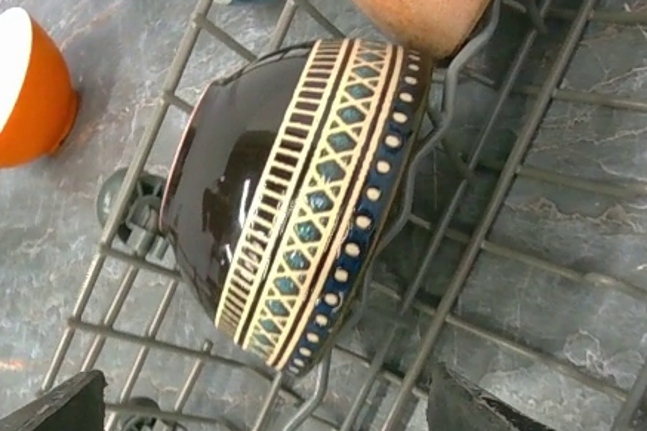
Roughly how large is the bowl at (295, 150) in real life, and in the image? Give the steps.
Physical size ≈ 9.0 cm
Edge pixels: (222, 330), (341, 40)
Size in pixels = √((341 − 222)² + (330 − 40)²) = 313 px
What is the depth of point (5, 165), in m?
0.456
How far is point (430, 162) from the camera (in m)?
0.253
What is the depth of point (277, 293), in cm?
17.2
